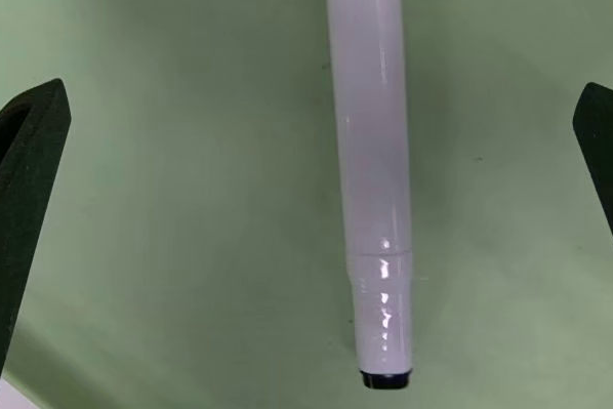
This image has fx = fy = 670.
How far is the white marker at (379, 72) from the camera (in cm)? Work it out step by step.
Actual size: about 1.5 cm
Opposite edges: (334, 76), (404, 71)
Apparent size = sqrt((404 - 334)^2 + (76 - 71)^2) = 70 px
Depth = focal length * actual size / apparent size = 670 * 1.5 / 70 = 14.4 cm
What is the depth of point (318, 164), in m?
0.163
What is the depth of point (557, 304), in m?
0.162
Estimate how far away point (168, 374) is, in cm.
18.3
